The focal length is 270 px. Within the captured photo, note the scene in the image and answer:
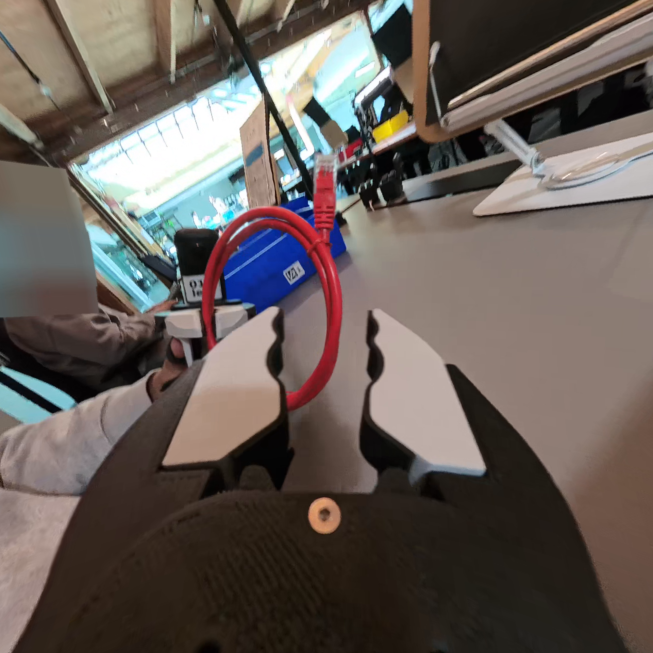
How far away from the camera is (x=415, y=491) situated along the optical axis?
67 millimetres

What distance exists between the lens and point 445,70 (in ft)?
1.129

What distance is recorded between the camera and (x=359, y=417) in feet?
0.794

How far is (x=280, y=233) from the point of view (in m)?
0.725

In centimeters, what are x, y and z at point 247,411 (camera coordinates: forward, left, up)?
(7.5, 2.2, -2.3)

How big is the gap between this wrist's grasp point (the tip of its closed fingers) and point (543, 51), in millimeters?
345

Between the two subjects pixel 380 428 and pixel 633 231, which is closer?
pixel 380 428

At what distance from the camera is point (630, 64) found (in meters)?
0.227

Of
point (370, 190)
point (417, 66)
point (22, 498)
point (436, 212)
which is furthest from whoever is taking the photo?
point (370, 190)

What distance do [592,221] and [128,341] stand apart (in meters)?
1.259

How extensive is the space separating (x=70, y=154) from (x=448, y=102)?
6.712 meters

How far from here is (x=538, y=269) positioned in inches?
10.72

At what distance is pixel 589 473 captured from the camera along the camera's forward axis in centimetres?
14.1

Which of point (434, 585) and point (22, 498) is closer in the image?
point (434, 585)

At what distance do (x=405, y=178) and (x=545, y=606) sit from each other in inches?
116.22

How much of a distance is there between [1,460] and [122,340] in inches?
31.46

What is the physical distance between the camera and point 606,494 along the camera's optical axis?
13.2 centimetres

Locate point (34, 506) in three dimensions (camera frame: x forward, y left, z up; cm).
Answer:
(27.4, 29.2, -18.0)

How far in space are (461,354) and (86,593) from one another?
250 millimetres

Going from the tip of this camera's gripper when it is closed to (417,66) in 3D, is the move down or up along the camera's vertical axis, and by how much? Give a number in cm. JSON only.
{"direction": "up", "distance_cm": 35.4}

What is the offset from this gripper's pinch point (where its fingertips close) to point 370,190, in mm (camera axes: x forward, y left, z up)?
(646, -128, 385)

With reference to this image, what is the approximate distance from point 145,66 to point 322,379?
6.909 meters

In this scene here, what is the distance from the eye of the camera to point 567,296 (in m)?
0.230

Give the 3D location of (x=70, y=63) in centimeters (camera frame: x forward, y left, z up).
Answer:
(368.4, 343.7, 354.2)

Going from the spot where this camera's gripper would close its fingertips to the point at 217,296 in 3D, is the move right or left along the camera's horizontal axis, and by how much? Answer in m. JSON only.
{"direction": "left", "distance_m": 0.129}

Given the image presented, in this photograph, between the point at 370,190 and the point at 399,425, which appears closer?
the point at 399,425

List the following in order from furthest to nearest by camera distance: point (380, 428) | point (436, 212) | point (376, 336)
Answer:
1. point (436, 212)
2. point (376, 336)
3. point (380, 428)
